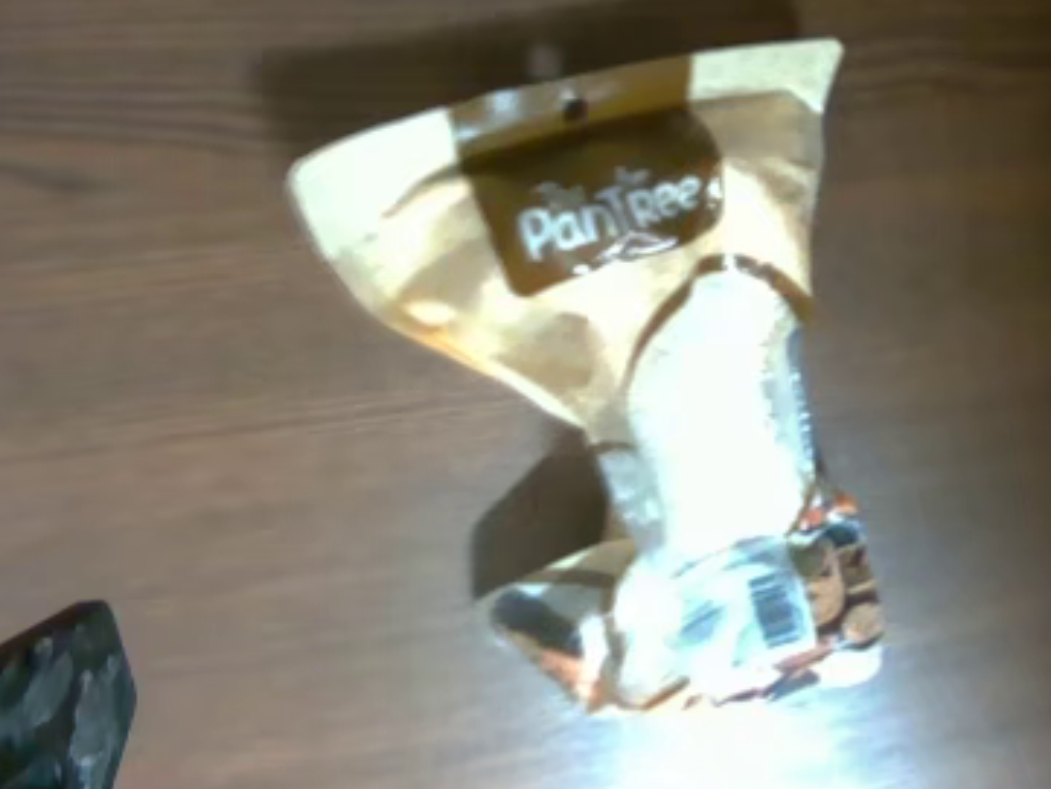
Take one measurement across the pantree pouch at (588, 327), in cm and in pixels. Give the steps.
Actual size: about 18.5 cm
Edge pixels: (561, 79), (631, 710)
Size in the image = sqrt((631 - 561)^2 + (710 - 79)^2) = 635 px
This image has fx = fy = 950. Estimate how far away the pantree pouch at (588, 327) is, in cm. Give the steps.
Depth = focal length * actual size / size in the image = 950 * 18.5 / 635 = 27.7 cm
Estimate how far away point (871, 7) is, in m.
0.297
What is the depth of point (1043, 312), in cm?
33.1
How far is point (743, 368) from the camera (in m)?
0.281
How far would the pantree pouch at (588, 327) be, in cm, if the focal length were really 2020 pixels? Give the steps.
Depth = focal length * actual size / size in the image = 2020 * 18.5 / 635 = 58.9 cm
